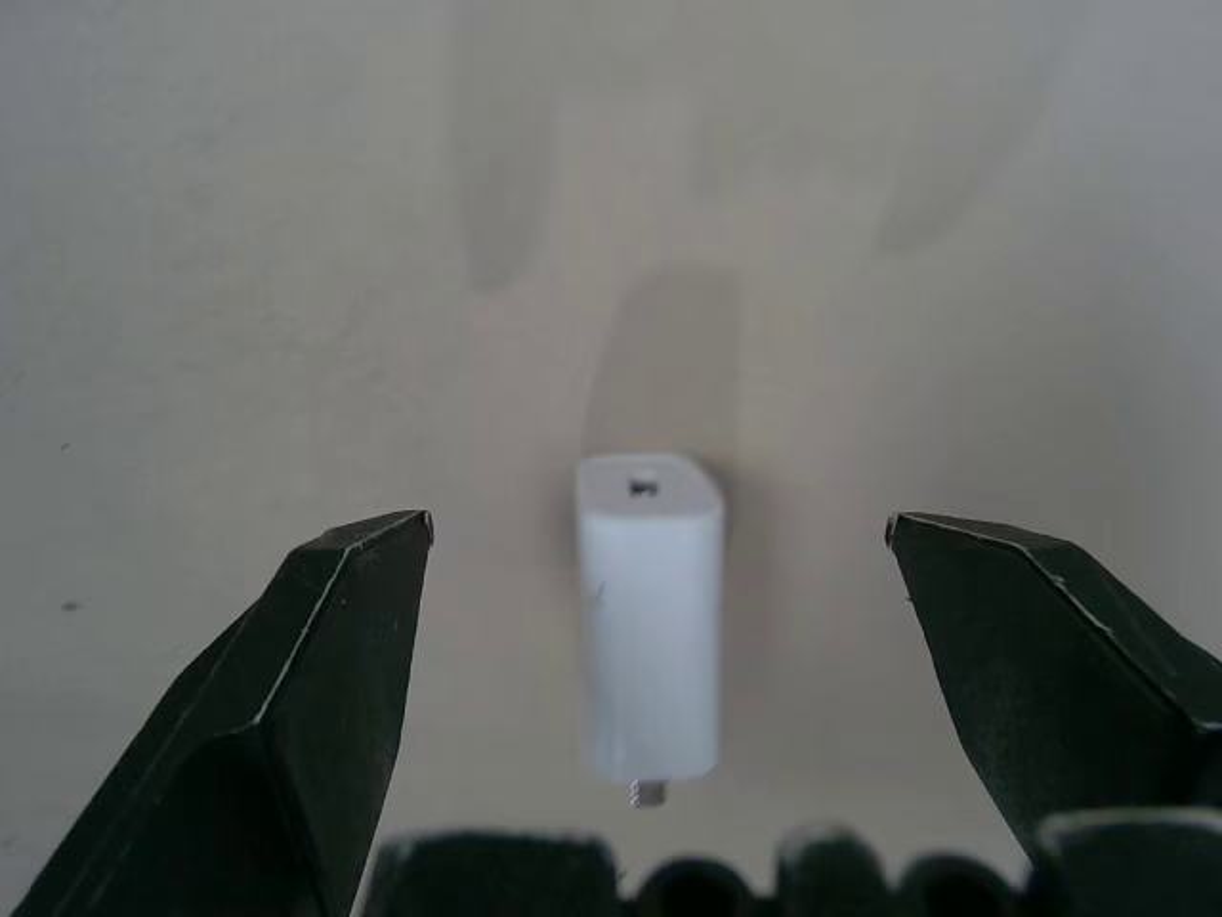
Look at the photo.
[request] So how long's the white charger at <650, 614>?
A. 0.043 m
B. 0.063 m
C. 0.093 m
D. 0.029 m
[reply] B. 0.063 m
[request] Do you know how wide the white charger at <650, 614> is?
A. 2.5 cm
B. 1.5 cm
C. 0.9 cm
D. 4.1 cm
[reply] A. 2.5 cm
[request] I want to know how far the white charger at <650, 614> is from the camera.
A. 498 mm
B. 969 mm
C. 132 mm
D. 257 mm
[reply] C. 132 mm
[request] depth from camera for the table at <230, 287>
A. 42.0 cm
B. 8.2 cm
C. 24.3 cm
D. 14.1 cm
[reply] D. 14.1 cm
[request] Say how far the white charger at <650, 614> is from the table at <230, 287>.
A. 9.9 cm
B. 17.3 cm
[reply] A. 9.9 cm
